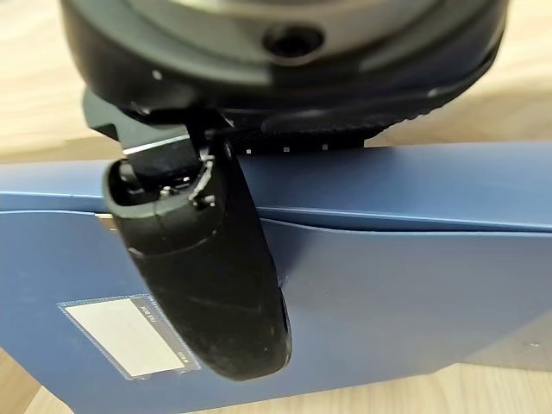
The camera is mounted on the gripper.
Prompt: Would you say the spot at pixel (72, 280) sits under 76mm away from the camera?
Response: No

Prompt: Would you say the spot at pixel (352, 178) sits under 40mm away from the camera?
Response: No

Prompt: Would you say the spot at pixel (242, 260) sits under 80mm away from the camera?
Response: Yes

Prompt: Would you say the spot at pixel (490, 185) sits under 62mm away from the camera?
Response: No

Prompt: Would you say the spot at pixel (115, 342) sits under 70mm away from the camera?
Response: No

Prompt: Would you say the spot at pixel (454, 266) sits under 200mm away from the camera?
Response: Yes

